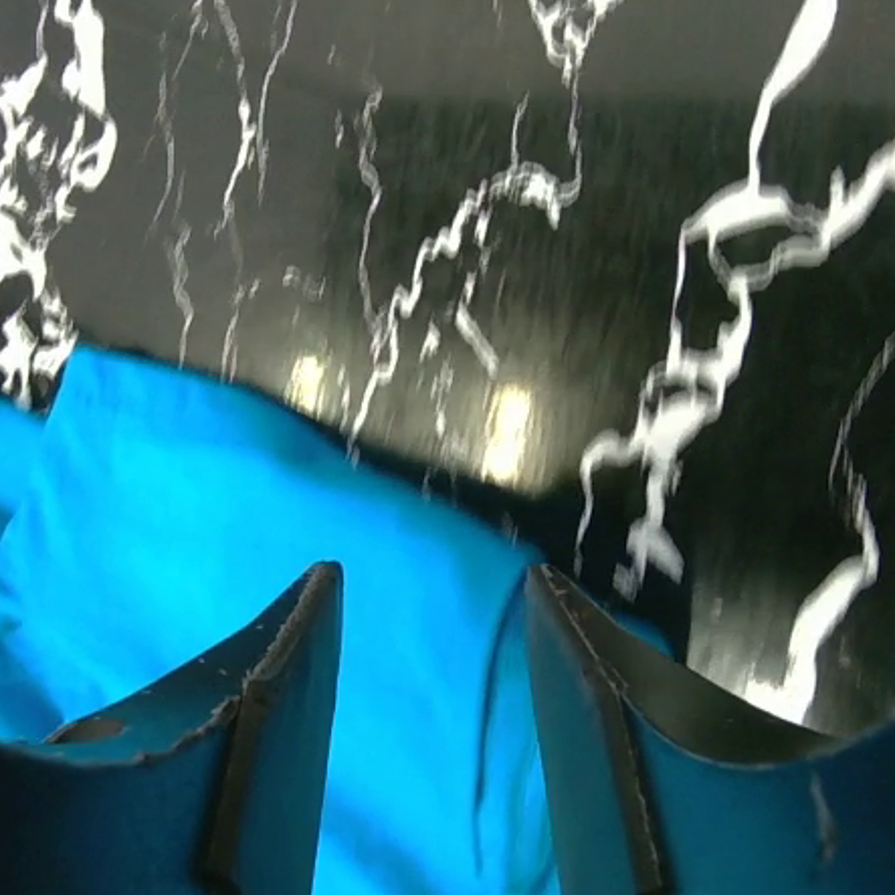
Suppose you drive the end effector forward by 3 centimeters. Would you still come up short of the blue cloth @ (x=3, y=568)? yes
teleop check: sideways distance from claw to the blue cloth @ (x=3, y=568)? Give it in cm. left: 14.1
